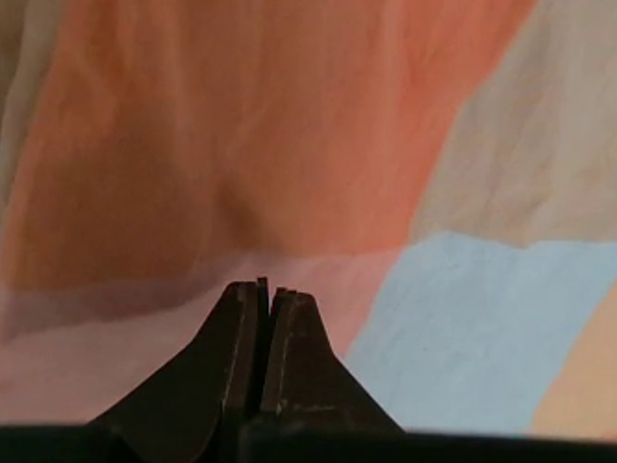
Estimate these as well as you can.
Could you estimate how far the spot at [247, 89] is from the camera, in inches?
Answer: 5.6 in
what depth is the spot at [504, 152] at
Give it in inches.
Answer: 7.3 in
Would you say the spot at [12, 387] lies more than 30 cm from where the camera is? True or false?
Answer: false
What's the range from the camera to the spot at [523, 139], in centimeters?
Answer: 18.6 cm
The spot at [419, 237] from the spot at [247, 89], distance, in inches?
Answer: 2.7 in
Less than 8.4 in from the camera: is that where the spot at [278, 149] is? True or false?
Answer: true
